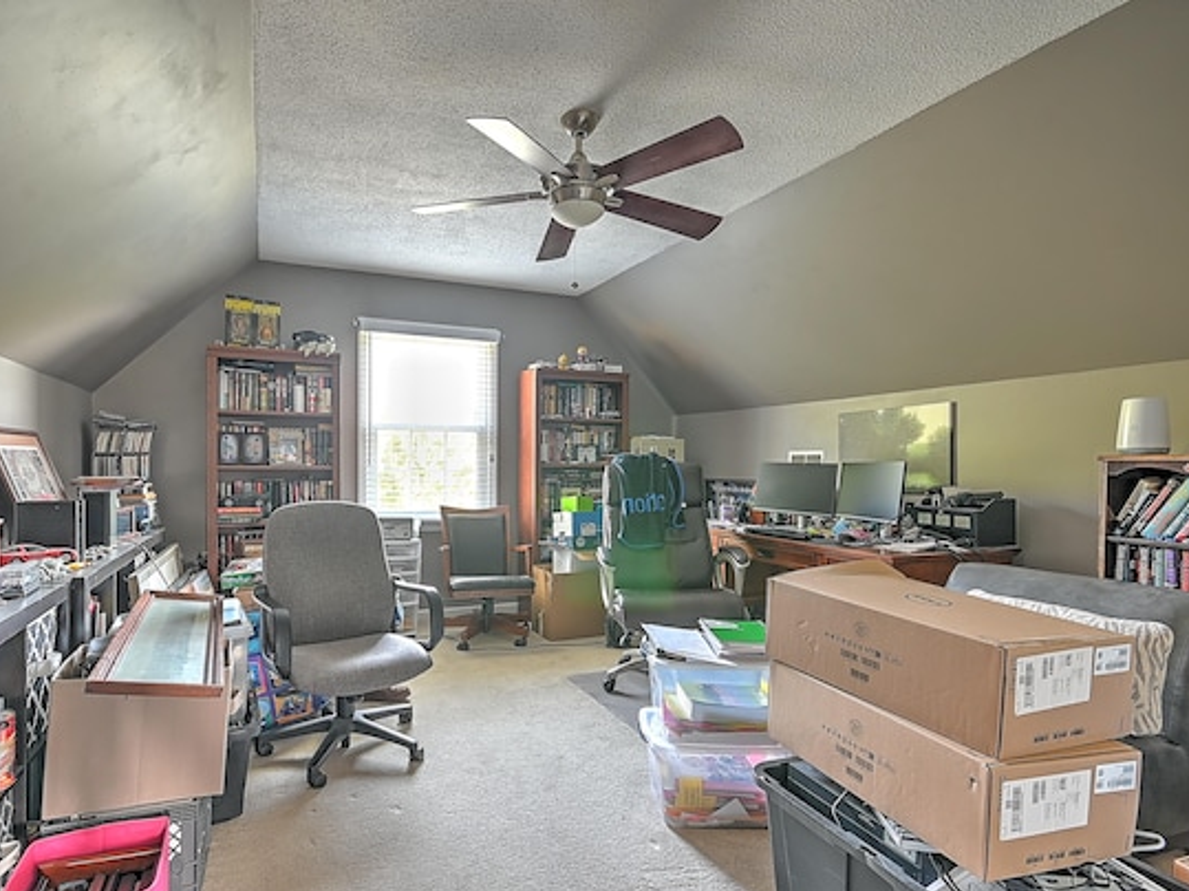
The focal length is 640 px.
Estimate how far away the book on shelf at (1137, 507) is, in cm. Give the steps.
Edge pixels: (1156, 476), (1119, 535)
Actual size ≈ 29.0 cm
Size in pixels = √((1156 - 1119)² + (535 - 476)²) = 70 px
Depth = focal length × actual size / size in pixels = 640 × 29.0 / 70 = 265.1 cm
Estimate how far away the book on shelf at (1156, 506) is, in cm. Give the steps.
Edge pixels: (1173, 479), (1132, 532)
Actual size ≈ 27.3 cm
Size in pixels = √((1173 - 1132)² + (532 - 479)²) = 67 px
Depth = focal length × actual size / size in pixels = 640 × 27.3 / 67 = 260.8 cm
